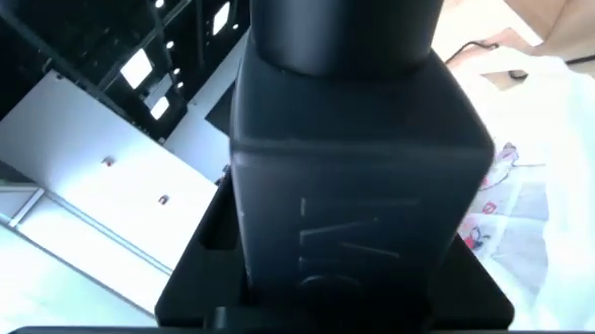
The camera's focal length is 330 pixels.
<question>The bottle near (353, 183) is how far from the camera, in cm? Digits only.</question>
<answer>5.0</answer>
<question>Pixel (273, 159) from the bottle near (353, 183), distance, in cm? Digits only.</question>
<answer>1.3</answer>
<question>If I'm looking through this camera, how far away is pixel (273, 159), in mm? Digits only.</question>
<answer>47</answer>
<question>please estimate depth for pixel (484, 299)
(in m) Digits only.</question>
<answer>0.071</answer>
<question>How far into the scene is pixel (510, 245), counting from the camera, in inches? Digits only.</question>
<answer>13.3</answer>
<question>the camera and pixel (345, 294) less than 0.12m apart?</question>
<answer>yep</answer>
